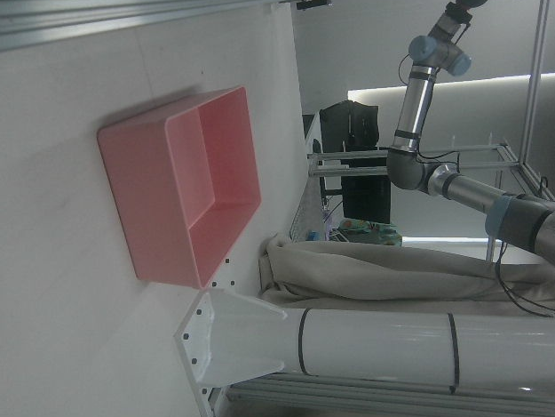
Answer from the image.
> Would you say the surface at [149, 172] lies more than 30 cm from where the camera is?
yes
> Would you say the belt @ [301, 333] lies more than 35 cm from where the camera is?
yes
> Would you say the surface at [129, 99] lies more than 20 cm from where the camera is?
yes
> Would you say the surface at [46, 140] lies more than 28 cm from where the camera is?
yes
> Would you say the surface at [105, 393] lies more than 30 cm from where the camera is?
yes
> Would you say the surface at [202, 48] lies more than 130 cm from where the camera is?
no
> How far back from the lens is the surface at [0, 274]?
38.1 cm
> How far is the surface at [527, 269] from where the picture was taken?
108.8 cm
